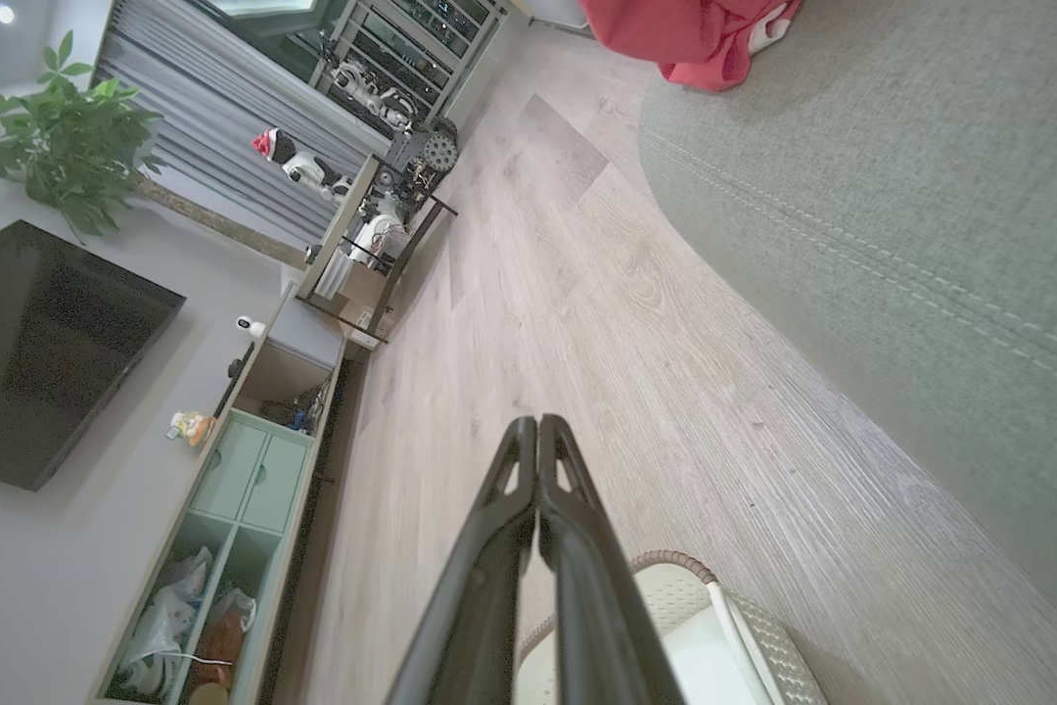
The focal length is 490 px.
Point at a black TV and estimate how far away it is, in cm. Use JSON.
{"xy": [7, 402], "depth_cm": 167.4}
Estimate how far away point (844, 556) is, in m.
0.465
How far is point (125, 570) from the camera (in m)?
1.591
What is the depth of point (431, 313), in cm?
203.5
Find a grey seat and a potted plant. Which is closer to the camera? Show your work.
Grey seat: pixel (911, 187), depth ~ 19.8 cm
Potted plant: pixel (68, 135), depth ~ 282.7 cm
Compare the depths: 19.8 < 282.7
Closer to the camera: grey seat
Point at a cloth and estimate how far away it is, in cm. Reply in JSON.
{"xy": [703, 37], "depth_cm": 28.8}
